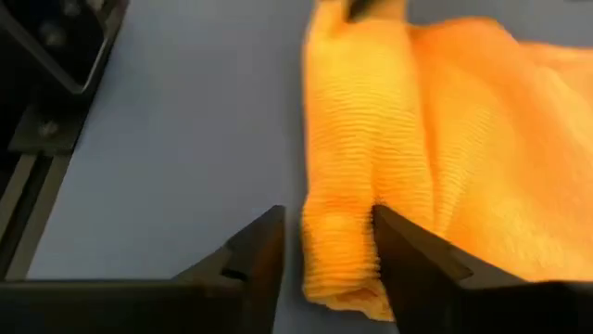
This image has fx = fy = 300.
| move to the towel at 449,107 in tool frame | 50 mm to the right, 37 mm up and 25 mm forward |
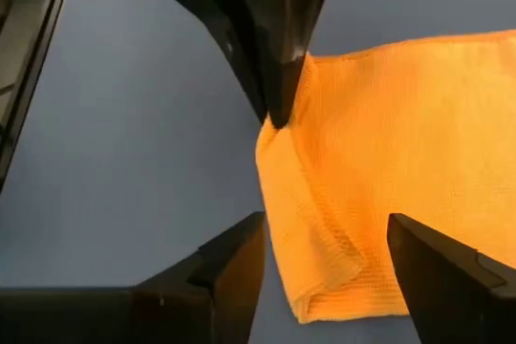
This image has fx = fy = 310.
| move to the cloth at 442,130 in tool frame | 66 mm to the right, 19 mm up and 66 mm forward |
